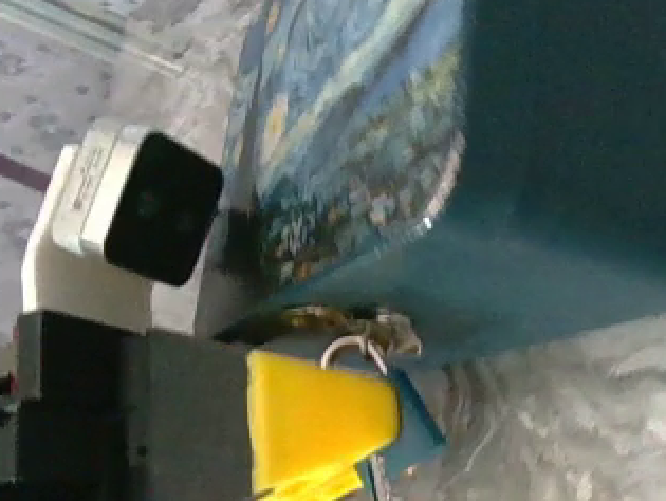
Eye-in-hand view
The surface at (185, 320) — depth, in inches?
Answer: 19.9 in
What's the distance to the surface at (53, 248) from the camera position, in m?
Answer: 0.222 m
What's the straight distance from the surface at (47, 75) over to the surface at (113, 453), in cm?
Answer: 74.0 cm
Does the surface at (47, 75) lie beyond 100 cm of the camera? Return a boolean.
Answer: False
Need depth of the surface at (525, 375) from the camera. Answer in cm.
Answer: 25.1 cm
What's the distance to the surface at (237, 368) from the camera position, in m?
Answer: 0.176 m
